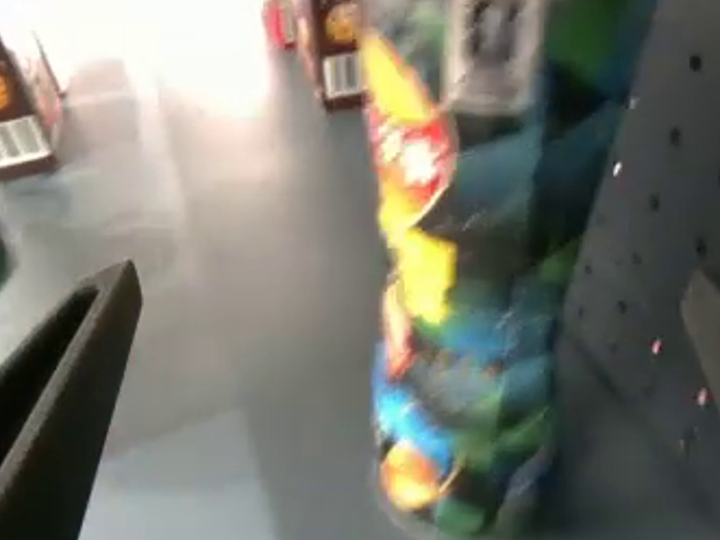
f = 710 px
Can you tell how much farther the camera is from the spot at pixel (642,151) than from the spot at pixel (514,434)?
=> 0.047 m
Depth check: is the spot at pixel (718,62) in front of the spot at pixel (475,205) from the camera's point of view? Write 1 for yes and 0 for no.
=> 0
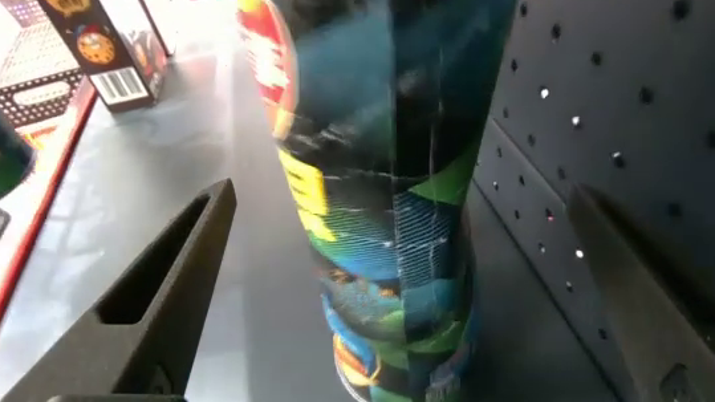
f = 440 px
Can you tell how much farther the camera is from the spot at pixel (604,370) than from the spot at pixel (658,388)?
=> 0.103 m
Depth check: is the spot at pixel (458,92) in front of the spot at pixel (583,389) from the camera's point of view? Write 1 for yes and 0 for no.
=> 1
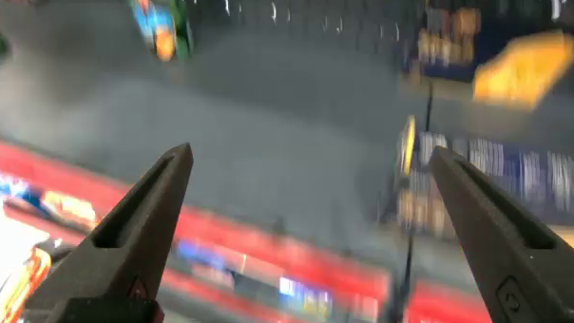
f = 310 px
Can you tell how much farther the camera is from the spot at pixel (267,100) than from the spot at pixel (456,216)?
=> 0.276 m
Depth check: is the spot at pixel (66,44) in front of the spot at pixel (334,151) from the camera's point of view? Write 1 for yes and 0 for no.
=> 0
